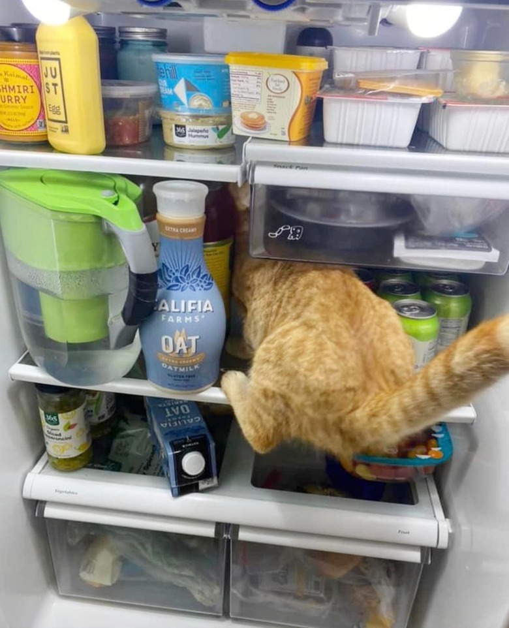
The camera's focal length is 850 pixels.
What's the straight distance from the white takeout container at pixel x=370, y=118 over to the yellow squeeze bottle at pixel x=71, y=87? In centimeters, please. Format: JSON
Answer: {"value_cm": 36.9}
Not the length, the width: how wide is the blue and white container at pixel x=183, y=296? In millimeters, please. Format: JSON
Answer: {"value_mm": 83}
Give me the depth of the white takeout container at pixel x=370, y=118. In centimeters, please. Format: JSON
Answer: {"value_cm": 104.4}
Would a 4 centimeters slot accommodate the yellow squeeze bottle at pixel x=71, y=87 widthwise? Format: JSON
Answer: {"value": false}
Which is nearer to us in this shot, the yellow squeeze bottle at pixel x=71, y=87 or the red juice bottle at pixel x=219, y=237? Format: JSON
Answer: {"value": "yellow squeeze bottle"}
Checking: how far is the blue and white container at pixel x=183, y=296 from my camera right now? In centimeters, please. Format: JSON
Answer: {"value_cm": 112.1}
